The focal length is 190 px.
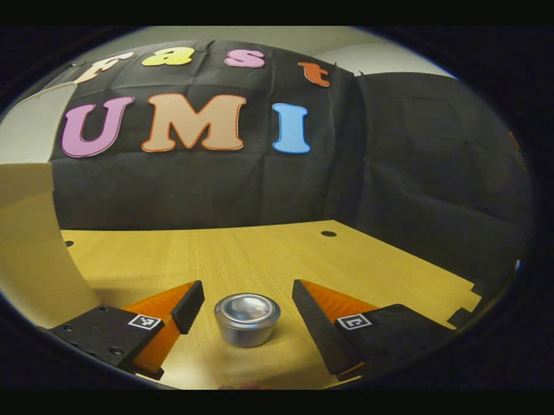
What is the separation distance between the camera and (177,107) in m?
0.468

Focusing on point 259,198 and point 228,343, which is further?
point 259,198

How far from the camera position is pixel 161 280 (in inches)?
11.75

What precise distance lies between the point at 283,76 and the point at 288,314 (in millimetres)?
857

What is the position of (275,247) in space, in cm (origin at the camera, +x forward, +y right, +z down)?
(54.1, -0.3, 13.4)

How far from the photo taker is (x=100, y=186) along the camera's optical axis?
1.388ft

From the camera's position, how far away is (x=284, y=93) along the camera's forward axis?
60.5 cm

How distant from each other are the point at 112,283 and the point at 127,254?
0.141 m

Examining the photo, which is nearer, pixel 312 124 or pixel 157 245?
pixel 157 245

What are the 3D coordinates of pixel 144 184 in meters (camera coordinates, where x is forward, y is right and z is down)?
(0.505, -0.433, -0.092)

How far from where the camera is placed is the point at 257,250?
50.9 cm

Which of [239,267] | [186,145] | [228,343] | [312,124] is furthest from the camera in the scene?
[312,124]

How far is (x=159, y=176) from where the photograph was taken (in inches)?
20.57

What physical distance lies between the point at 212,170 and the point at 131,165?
289 millimetres

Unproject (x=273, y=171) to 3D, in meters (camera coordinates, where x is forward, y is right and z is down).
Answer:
(0.682, -0.011, -0.151)

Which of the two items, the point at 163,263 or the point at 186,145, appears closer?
the point at 163,263

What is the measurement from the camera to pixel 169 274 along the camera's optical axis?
32.8 cm

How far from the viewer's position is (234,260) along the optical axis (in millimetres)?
436

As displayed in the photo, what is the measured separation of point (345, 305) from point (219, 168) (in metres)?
0.597

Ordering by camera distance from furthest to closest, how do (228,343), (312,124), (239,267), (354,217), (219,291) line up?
(354,217)
(312,124)
(239,267)
(219,291)
(228,343)

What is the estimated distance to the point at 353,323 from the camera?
7.0cm

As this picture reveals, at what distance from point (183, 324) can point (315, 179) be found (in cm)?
75.4

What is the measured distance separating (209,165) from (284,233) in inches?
14.71
